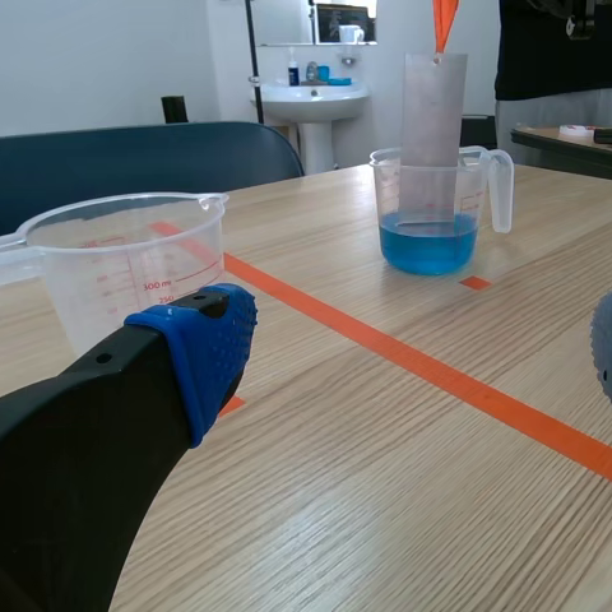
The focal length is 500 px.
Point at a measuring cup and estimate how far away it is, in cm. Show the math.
Location: (425, 241)
Edge pixels: (442, 167), (445, 273)
Apparent size = sqrt((445 - 442)^2 + (273 - 167)^2) = 106 px
True size ≈ 8.2 cm
Distance = focal length * true size / apparent size = 500 * 8.2 / 106 = 38.7 cm
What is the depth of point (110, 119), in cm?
214.6
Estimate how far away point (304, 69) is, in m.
2.391
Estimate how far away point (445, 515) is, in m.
0.192
